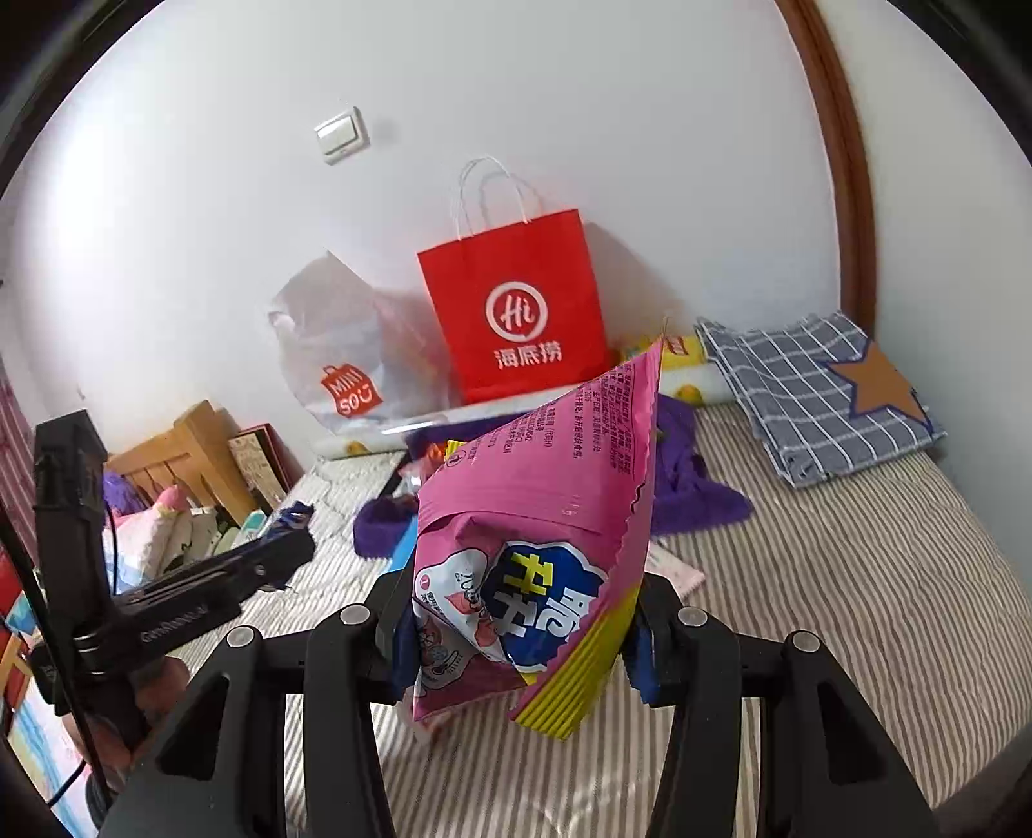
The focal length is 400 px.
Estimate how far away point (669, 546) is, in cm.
31.6
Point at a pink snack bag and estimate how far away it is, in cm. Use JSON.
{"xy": [535, 519], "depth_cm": 7.3}
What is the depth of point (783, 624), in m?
0.216
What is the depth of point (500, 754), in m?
0.194
